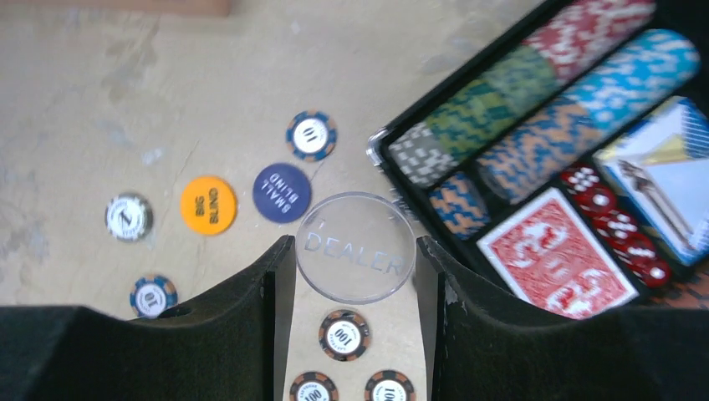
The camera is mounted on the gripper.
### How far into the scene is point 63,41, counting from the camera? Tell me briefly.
That's 31.1 centimetres.

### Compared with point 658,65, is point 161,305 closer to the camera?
No

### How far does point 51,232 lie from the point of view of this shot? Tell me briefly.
I'd estimate 31.9 centimetres.

